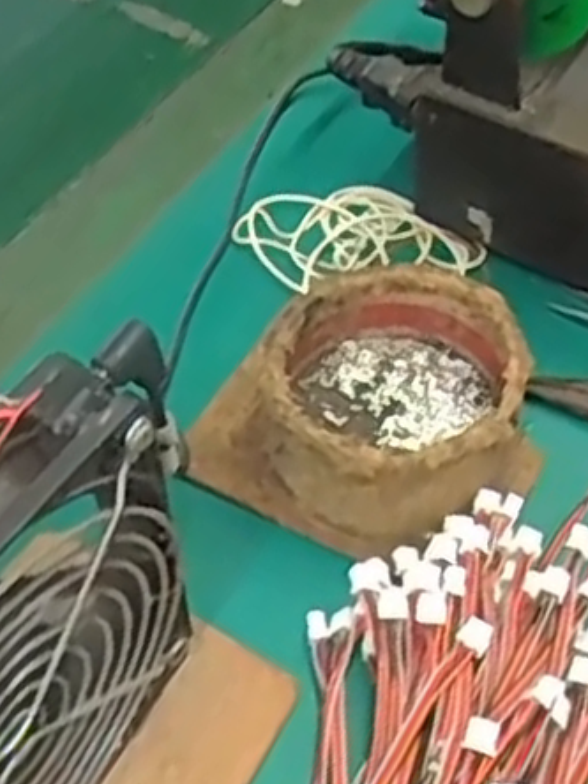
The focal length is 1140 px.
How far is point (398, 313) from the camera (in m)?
0.351
